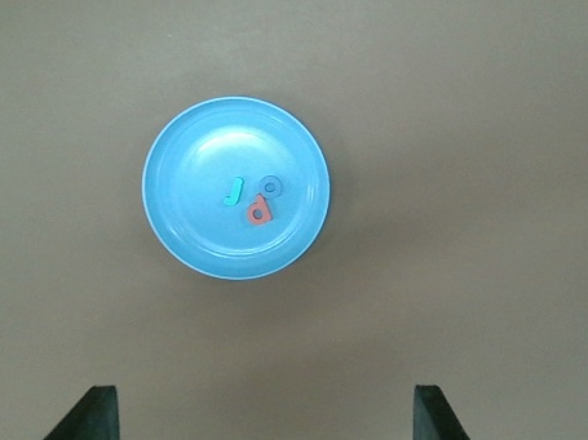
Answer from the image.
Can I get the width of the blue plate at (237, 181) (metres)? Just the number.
0.198

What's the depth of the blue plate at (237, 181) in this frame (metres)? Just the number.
0.546

